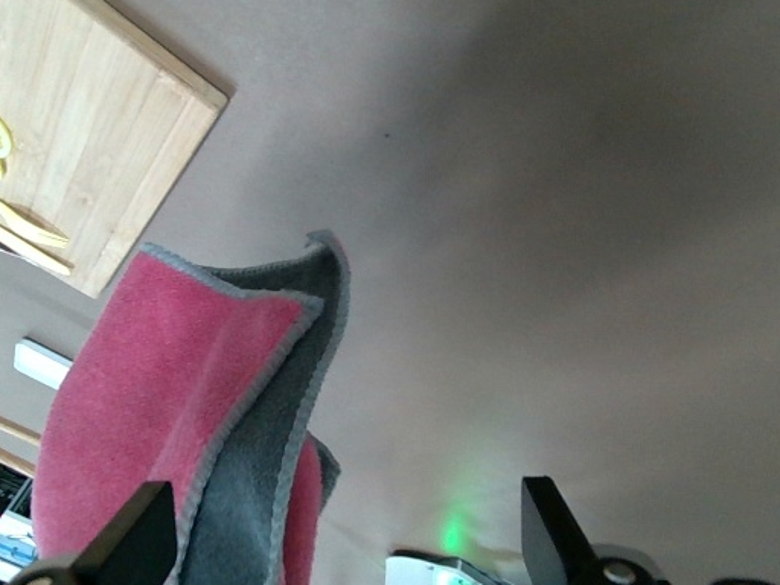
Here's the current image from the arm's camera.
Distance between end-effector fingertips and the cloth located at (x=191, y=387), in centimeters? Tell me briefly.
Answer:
Estimated at 9.0 cm.
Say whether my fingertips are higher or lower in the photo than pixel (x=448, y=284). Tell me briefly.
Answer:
The fingertips are lower in the photo.
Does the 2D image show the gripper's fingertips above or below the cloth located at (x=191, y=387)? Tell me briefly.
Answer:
The gripper's fingertips appear below the cloth located at (x=191, y=387) in the 2D image.
